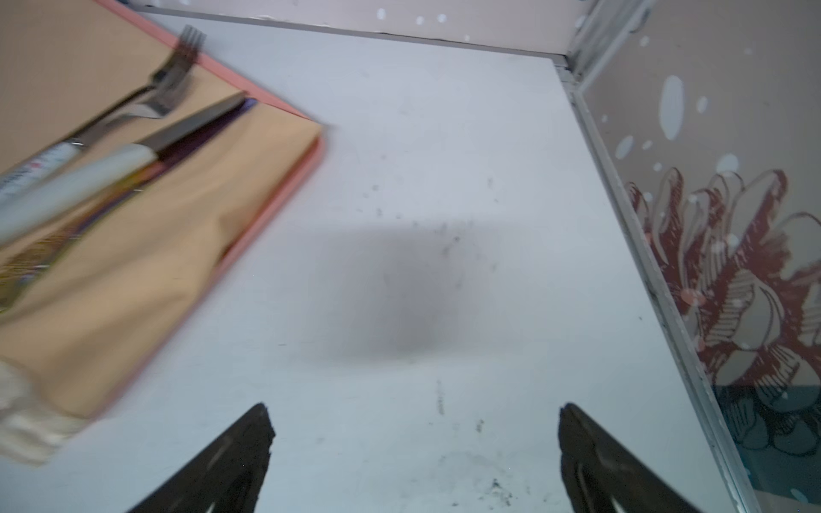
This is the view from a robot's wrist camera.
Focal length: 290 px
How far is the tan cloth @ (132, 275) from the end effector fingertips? 19.9 cm
